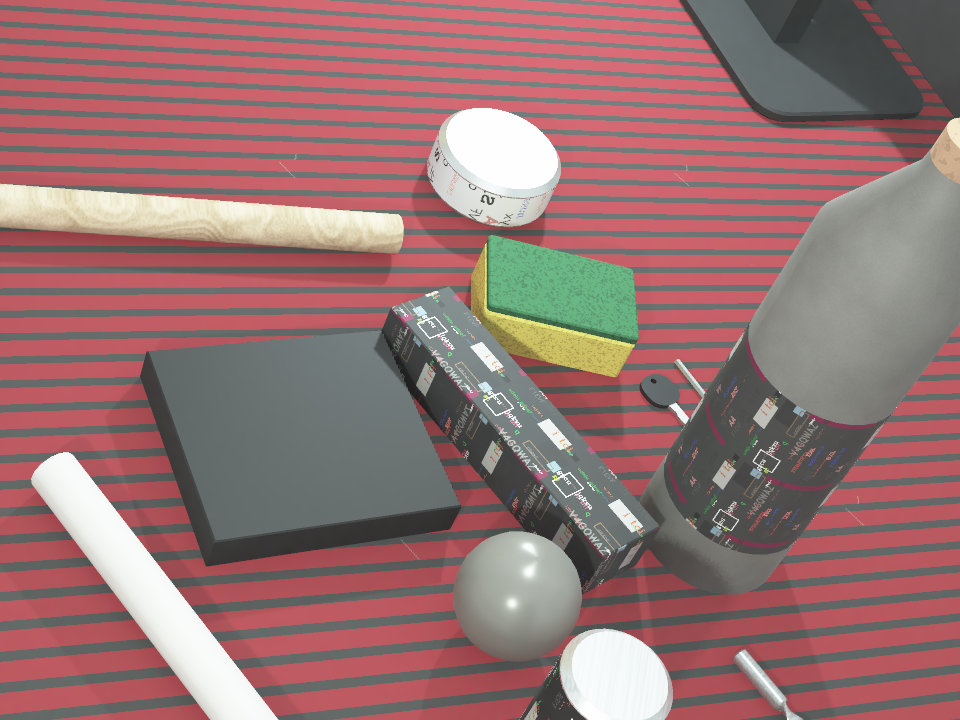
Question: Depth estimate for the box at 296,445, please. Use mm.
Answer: 936

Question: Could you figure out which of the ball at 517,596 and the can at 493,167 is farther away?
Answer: can

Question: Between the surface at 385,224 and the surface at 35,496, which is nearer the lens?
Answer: surface at 35,496

